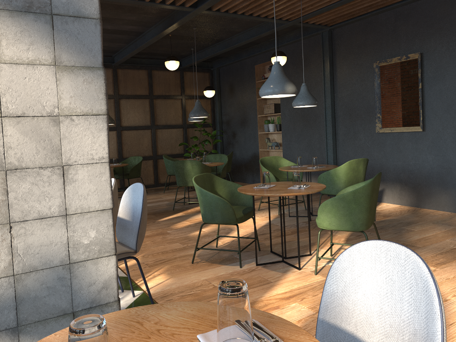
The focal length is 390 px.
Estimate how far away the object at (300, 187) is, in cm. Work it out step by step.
Edges: (288, 188), (310, 186)
True span: about 19.8 cm
Apparent span = sqrt((310 - 288)^2 + (188 - 186)^2) = 22 px
Depth = focal length * true span / apparent span = 390 * 19.8 / 22 = 351.0 cm
